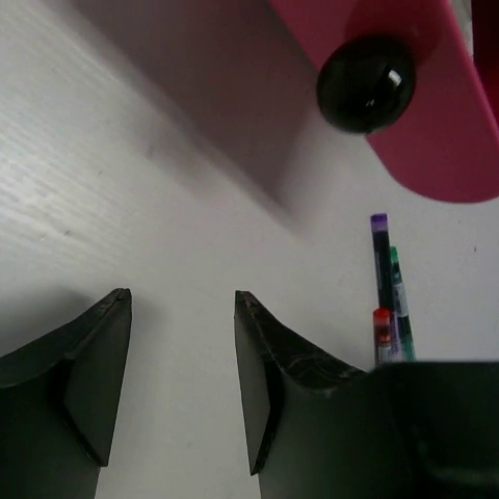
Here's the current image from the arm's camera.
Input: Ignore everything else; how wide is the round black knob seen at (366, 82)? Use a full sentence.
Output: The physical width of the round black knob seen at (366, 82) comes out to 30 mm.
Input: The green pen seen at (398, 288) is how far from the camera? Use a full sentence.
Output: The green pen seen at (398, 288) sits 319 mm from the camera.
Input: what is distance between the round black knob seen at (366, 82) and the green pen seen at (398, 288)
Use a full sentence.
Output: The round black knob seen at (366, 82) and the green pen seen at (398, 288) sit about 234 mm from each other.
